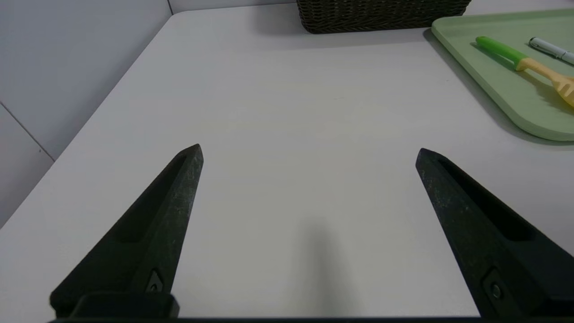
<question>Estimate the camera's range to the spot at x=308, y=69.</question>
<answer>About 0.355 meters</answer>
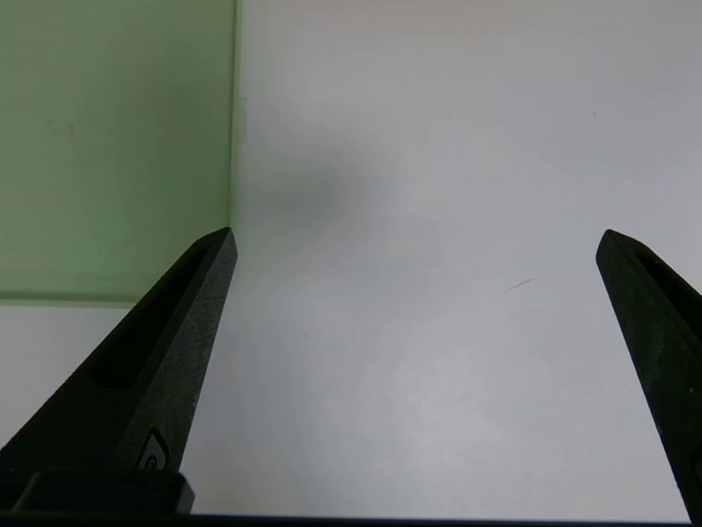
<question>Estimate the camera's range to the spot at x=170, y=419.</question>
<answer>About 0.086 meters</answer>
